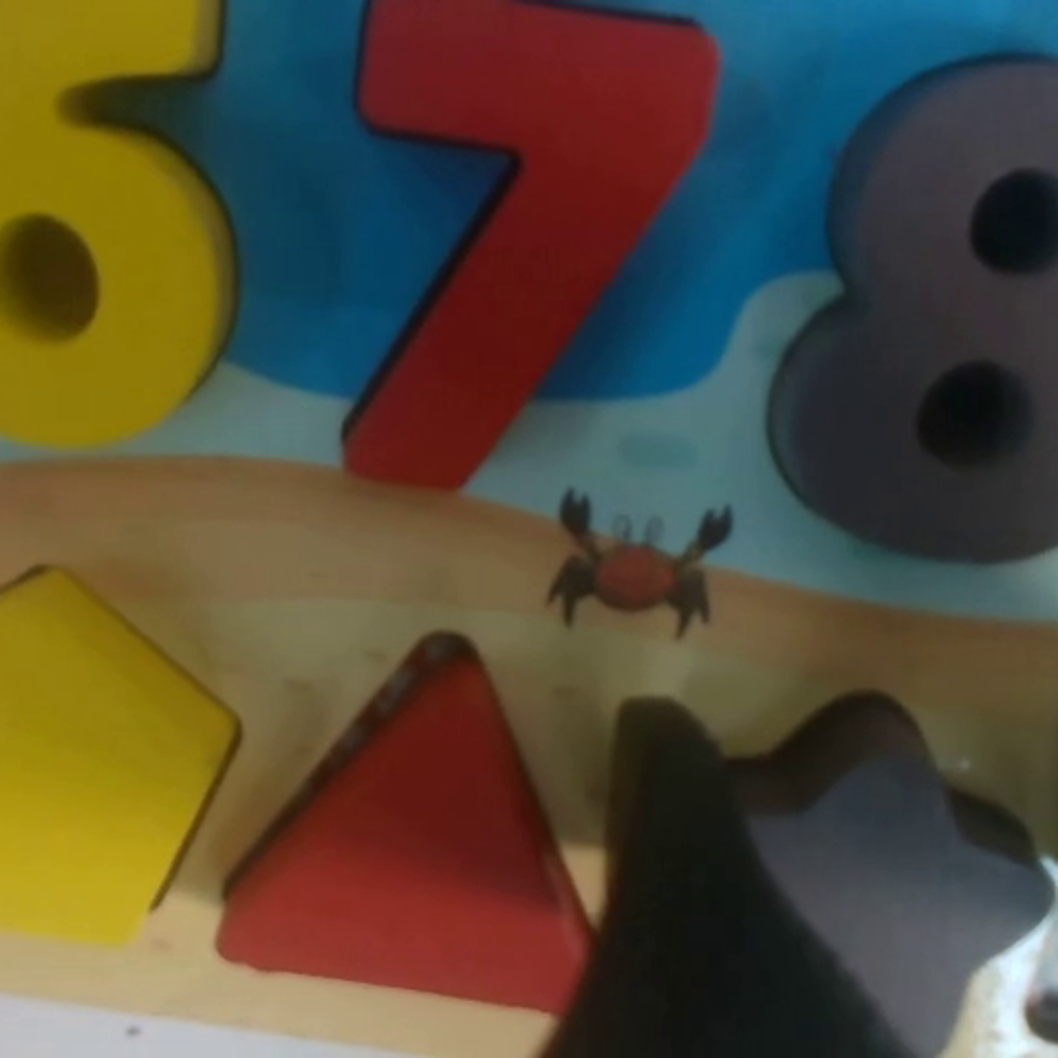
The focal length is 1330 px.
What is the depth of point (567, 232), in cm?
10.5
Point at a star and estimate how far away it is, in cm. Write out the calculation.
Position in the image: (882, 880)
Endpoints: (799, 734), (984, 961)
Apparent span = √((984 − 799)² + (961 − 734)²) = 293 px
True span ≈ 2.5 cm
Depth = focal length × true span ÷ apparent span = 1330 × 2.5 ÷ 293 = 11.3 cm
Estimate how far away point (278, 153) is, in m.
0.11
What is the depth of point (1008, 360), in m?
0.10
